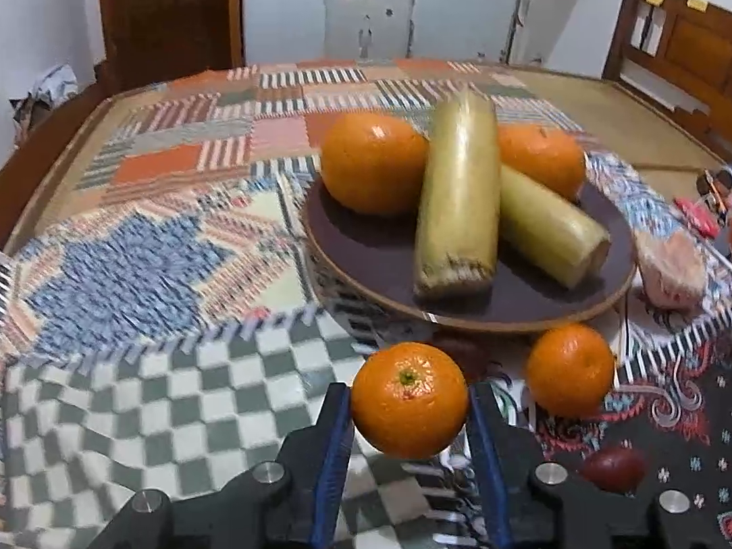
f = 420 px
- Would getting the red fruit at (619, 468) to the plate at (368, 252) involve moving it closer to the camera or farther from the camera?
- farther
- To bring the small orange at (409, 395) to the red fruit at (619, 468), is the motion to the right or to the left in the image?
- right
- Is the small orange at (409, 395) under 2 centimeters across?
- no
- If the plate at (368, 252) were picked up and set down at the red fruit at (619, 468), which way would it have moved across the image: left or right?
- right
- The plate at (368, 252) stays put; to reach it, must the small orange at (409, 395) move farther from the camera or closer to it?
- farther
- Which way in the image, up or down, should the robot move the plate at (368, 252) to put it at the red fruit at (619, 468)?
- down
